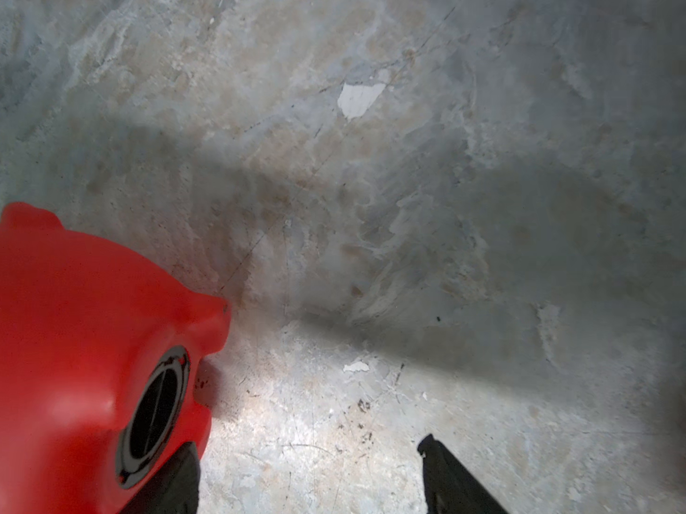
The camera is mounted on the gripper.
Question: Work out how far left or right the black plug is from the claw.
Answer: 0.05 m left

